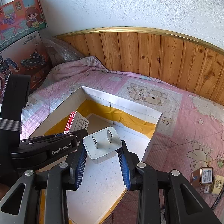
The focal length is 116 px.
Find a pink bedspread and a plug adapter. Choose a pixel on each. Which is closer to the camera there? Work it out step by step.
Pink bedspread: at (196, 121), depth ~ 29.8 cm
Plug adapter: at (102, 142), depth ~ 10.3 cm
Compare the depths: 10.3 < 29.8
Answer: plug adapter
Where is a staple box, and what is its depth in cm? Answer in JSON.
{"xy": [75, 122], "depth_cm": 20.1}
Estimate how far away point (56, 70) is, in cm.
59.5
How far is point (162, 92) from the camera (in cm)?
41.3
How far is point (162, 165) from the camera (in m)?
0.246
